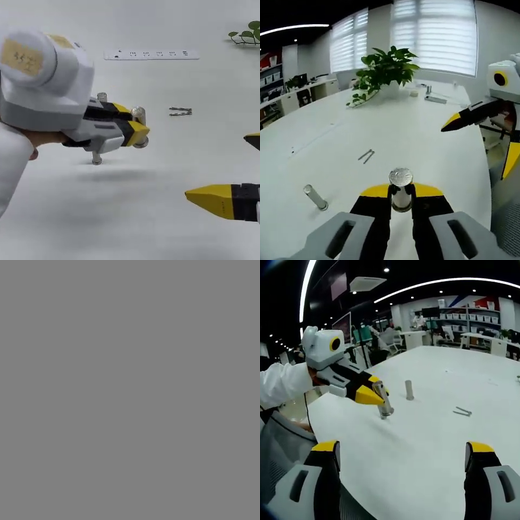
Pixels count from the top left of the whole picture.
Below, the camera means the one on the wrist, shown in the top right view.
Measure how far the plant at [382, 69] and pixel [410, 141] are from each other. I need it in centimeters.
Somewhere around 49.4cm.
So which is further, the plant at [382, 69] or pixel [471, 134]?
The plant at [382, 69] is the more distant one.
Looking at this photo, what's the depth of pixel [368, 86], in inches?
28.3in.
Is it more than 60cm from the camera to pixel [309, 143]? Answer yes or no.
No.
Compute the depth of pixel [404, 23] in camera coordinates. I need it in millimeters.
Its depth is about 1829mm.
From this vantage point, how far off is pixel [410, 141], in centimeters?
It's 39.0cm away.
